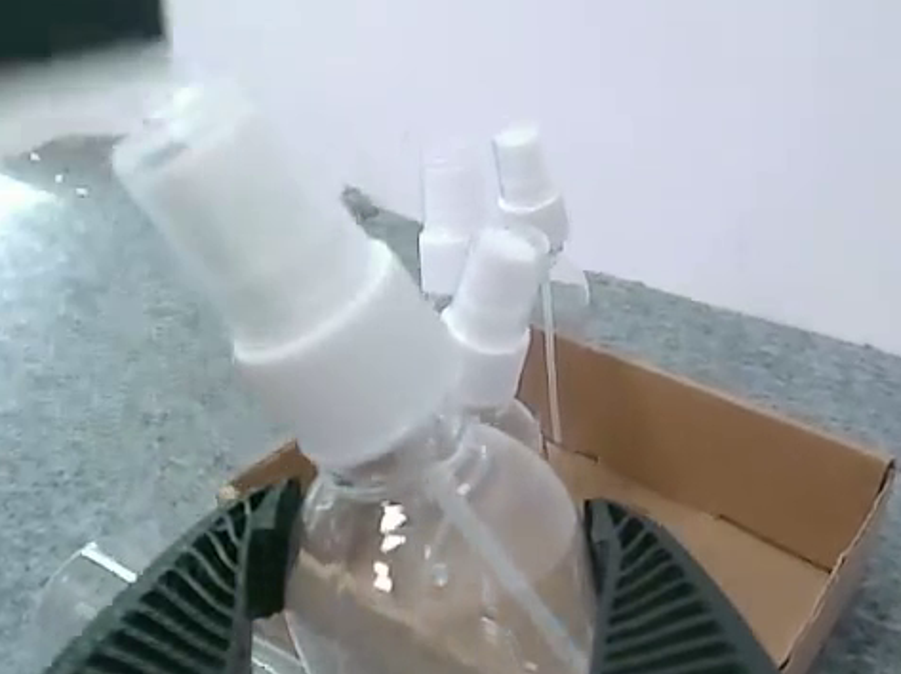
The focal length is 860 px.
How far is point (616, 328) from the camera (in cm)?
45.9
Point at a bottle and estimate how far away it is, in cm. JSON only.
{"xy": [440, 602], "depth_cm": 10.7}
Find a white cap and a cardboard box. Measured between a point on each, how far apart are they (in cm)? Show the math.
White cap: at (343, 351), depth ~ 9.2 cm
Cardboard box: at (774, 501), depth ~ 29.8 cm
Gap in the image plane ~ 13.9 cm
Depth gap = 29.8 - 9.2 = 20.6 cm
Straight-line distance = sqrt(gap in the image plane**2 + depth gap**2) = sqrt(13.9**2 + 20.6**2) = 24.9 cm
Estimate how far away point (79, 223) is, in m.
0.566
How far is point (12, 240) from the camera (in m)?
0.540
